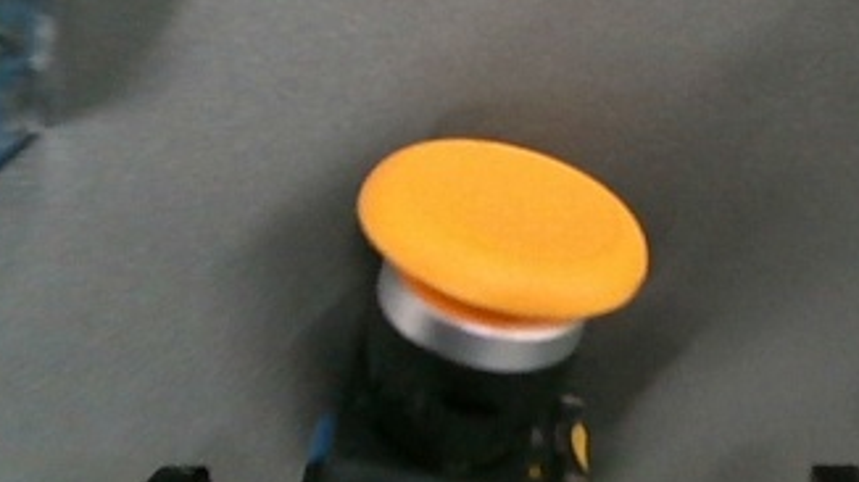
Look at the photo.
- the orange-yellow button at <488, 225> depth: 14 cm
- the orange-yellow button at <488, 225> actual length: 4 cm
